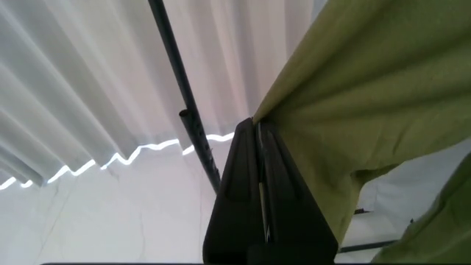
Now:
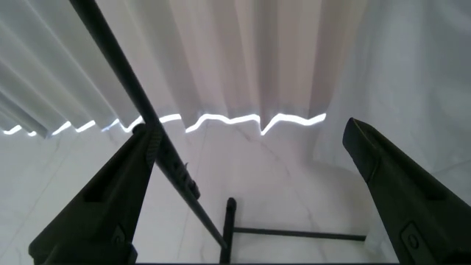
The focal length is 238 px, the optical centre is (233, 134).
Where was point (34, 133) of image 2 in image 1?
[30, 183]
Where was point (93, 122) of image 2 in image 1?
[92, 161]
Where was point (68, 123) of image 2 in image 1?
[66, 167]
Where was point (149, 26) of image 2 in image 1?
[147, 61]
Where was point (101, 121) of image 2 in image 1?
[100, 159]
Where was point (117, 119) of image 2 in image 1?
[116, 153]
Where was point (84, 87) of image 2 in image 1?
[84, 127]
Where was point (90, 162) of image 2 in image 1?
[94, 199]
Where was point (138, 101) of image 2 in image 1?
[185, 89]
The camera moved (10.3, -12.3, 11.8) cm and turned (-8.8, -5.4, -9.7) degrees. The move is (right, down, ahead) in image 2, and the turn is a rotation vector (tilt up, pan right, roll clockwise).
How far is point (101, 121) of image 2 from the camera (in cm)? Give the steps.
In image 1: (100, 159)
Lens distortion: small
With the camera's turn undone = (100, 159) rotated by (8.8, 5.4, 9.7) degrees = (129, 102)
Disparity in x = 129 - 101 = 28 px
Pixels from centre = 129 - 233 = -104 px
Depth = (focal length × move right - pixels from centre × move ahead) / disparity = (238 × 10.3 - (-104) × 11.8) / 28 = (2451.4 - (-1227.2)) / 28 = 3678.6 / 28 = 131.4 cm
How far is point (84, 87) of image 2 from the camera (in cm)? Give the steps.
In image 1: (84, 127)
Lens distortion: small
With the camera's turn undone = (84, 127) rotated by (8.8, 5.4, 9.7) degrees = (117, 69)
Disparity in x = 117 - 84 = 33 px
Pixels from centre = 117 - 233 = -116 px
Depth = (focal length × move right - pixels from centre × move ahead) / disparity = (238 × 10.3 - (-116) × 11.8) / 33 = (2451.4 - (-1368.8)) / 33 = 3820.2 / 33 = 115.8 cm
